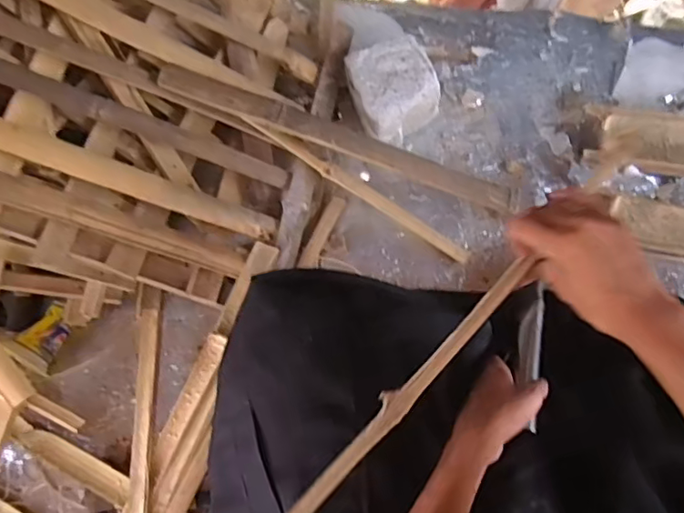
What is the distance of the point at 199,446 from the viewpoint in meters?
0.679

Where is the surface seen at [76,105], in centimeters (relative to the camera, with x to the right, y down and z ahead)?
(-32.2, -18.3, 74.0)

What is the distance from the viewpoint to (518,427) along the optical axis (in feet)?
1.741

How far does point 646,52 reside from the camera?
867 mm

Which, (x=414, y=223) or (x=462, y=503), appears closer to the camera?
(x=462, y=503)

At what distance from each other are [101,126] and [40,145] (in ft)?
0.248

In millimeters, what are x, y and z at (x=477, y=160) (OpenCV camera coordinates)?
(206, -143, 845)

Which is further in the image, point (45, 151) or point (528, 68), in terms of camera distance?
point (528, 68)

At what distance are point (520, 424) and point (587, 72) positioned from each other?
0.600m

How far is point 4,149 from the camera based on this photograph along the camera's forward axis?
69.1 cm

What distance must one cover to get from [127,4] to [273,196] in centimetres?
32.2

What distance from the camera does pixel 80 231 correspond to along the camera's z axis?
0.704 metres

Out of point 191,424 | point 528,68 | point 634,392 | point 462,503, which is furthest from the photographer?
point 528,68

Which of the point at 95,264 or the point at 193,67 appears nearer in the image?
the point at 95,264

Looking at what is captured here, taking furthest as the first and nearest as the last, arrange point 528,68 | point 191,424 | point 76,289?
1. point 528,68
2. point 76,289
3. point 191,424

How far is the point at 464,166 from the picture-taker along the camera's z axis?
0.832m

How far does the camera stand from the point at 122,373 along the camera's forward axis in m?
0.754

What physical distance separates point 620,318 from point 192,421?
0.500 metres

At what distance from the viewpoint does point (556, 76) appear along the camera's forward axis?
87.3cm

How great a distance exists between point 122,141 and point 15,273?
210 millimetres

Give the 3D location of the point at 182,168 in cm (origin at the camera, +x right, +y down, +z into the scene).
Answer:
(-20.3, -11.1, 76.1)

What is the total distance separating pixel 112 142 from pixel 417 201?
40.7 centimetres

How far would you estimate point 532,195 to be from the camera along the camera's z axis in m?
0.793
